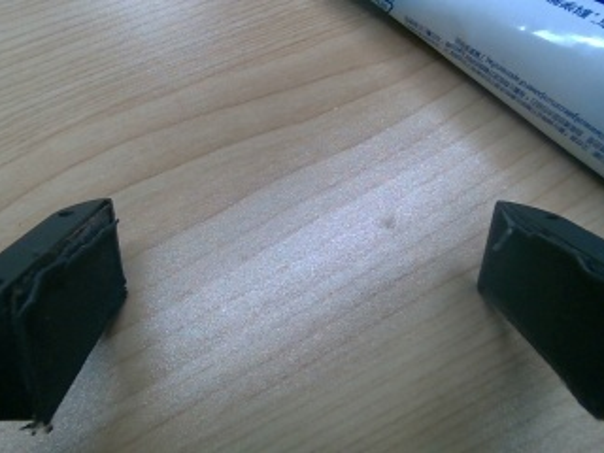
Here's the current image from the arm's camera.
(1) Given 5 centimetres, is the spot at (452, 293) nearer the camera than that? Answer yes or no.
Solution: no
(2) Determine whether the spot at (216, 189) is located at a distance greater than 4.6 centimetres from the camera. Answer yes or no.
Solution: yes
(3) Between the spot at (374, 89) and the spot at (591, 293), what's the distance? Round it. Reply in plain English.
Solution: About 8 centimetres.
